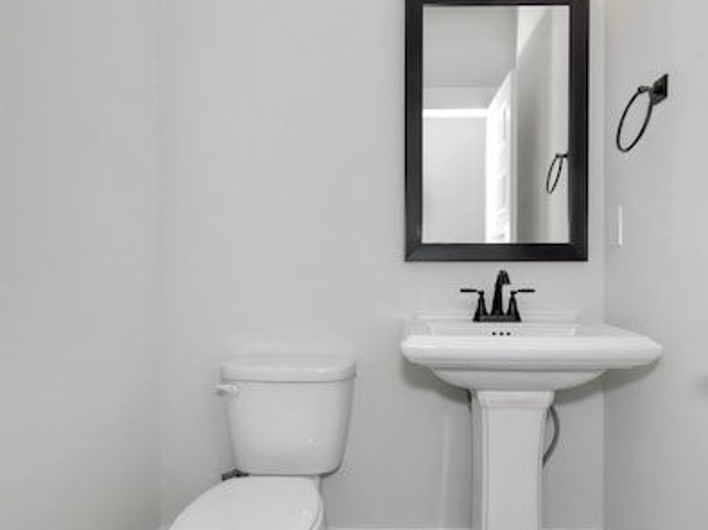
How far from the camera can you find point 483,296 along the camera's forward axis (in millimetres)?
1622

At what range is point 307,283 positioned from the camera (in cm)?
176

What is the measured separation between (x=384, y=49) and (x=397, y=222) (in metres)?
0.58

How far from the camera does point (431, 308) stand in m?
1.71

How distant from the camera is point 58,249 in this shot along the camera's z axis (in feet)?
4.46

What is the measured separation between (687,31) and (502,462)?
3.78ft

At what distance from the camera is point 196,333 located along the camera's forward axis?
71.6 inches

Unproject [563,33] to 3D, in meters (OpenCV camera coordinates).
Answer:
(0.70, -0.77, 1.65)

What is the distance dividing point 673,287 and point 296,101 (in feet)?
4.21

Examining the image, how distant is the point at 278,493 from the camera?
4.38 ft

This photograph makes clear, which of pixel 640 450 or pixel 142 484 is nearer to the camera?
pixel 640 450

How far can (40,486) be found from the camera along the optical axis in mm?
1277

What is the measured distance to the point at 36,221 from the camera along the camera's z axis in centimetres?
129

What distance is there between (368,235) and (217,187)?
536mm

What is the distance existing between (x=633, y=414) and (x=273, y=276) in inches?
47.9

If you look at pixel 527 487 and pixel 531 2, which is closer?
pixel 527 487

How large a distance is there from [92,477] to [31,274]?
0.59 meters

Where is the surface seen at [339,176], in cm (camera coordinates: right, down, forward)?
(-4, -30, 175)

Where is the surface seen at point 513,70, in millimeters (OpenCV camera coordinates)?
(538, -647, 1667)

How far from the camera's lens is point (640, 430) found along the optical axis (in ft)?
4.50
